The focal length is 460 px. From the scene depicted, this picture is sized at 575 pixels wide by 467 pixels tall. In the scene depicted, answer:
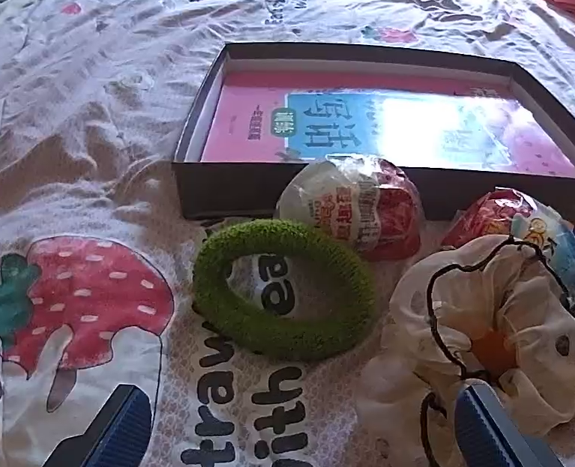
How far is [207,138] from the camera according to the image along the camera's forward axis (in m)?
0.335

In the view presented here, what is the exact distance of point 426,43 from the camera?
0.528m

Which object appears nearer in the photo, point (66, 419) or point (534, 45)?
point (66, 419)

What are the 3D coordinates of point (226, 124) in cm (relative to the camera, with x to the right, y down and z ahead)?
(-4.8, -8.5, 35.2)

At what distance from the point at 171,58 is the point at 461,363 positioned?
40.8 cm

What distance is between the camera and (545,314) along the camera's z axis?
16.5cm

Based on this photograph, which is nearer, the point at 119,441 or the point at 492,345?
the point at 119,441

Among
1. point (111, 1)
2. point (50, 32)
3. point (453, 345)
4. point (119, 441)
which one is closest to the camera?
point (119, 441)

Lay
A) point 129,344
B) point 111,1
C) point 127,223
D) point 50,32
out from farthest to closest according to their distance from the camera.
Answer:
1. point 111,1
2. point 50,32
3. point 127,223
4. point 129,344

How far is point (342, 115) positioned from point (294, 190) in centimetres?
16.5

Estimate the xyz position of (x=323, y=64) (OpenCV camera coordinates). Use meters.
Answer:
(0.034, -0.167, 0.433)

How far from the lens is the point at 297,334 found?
0.202 metres

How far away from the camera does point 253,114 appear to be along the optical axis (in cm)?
36.7

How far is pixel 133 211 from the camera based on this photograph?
0.273 metres

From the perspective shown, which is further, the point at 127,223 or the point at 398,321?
the point at 127,223

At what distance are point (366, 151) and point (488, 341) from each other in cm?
17.8

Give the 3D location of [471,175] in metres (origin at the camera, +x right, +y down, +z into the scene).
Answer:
(0.107, -0.035, 0.253)

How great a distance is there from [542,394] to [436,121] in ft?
0.888

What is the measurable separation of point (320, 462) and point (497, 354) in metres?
0.087

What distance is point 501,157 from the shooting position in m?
0.323

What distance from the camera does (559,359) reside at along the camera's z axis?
5.75 inches

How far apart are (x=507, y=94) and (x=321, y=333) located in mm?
349

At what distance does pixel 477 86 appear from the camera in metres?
0.425
